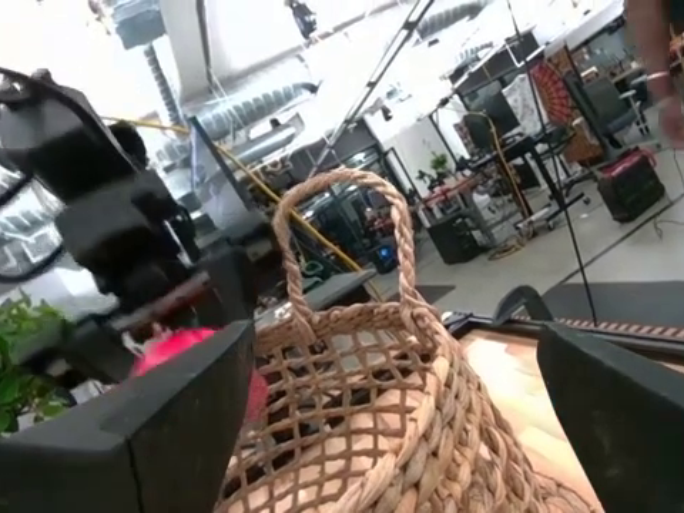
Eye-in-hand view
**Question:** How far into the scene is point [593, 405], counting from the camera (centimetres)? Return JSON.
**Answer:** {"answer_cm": 8.4}

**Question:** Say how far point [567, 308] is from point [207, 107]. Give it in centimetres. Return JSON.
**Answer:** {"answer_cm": 410.1}

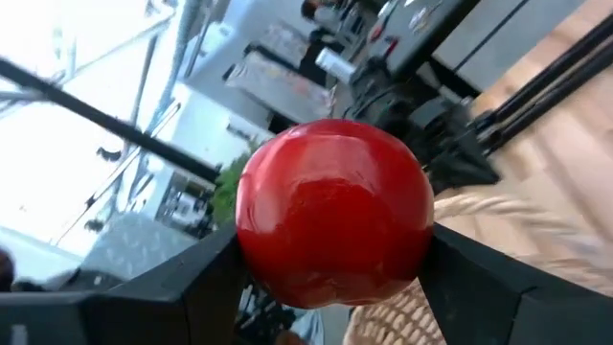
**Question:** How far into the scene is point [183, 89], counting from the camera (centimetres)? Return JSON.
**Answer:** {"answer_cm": 494.1}

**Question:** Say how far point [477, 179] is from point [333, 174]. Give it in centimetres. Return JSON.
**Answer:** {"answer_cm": 40.9}

